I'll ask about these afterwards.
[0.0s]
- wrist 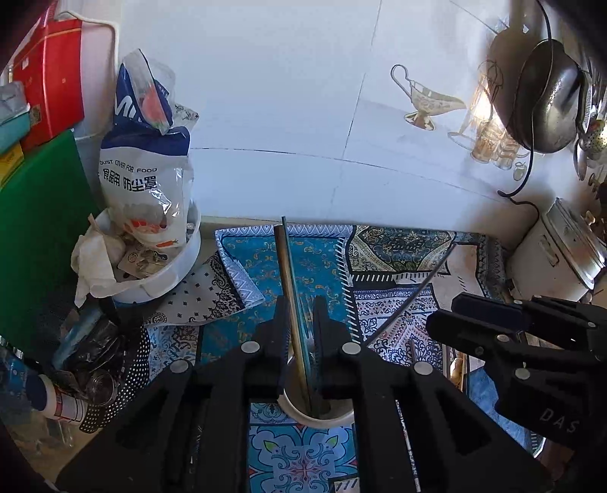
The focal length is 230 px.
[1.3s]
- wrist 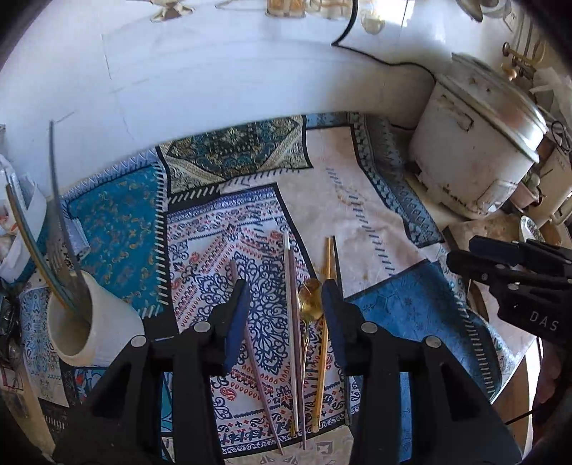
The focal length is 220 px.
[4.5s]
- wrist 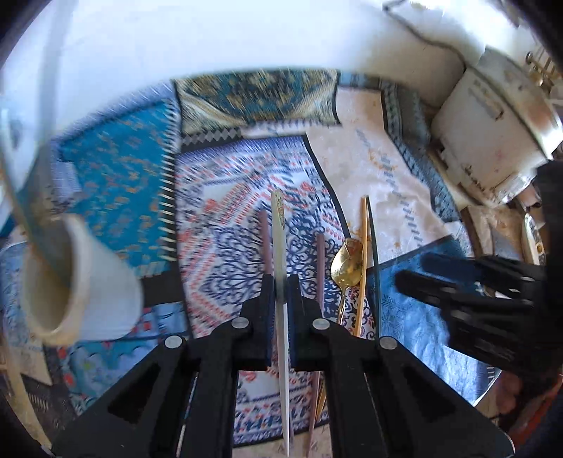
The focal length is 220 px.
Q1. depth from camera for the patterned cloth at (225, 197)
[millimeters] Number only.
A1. 221

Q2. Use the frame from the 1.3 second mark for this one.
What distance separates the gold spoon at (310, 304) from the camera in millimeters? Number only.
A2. 228

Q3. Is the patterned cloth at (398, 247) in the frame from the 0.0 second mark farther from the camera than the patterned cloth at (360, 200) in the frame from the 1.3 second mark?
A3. Yes

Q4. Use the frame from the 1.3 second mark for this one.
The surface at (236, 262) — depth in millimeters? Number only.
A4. 259

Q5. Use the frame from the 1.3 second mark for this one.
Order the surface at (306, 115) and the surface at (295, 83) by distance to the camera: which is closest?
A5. surface at (295, 83)

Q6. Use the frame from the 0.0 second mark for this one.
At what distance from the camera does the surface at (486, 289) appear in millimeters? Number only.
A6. 421

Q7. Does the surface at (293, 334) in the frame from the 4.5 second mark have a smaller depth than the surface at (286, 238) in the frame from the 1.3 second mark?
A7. Yes

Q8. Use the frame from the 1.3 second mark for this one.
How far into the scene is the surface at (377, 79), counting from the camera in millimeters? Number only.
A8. 299

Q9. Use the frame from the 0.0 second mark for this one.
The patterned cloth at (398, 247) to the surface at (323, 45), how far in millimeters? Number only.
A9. 375

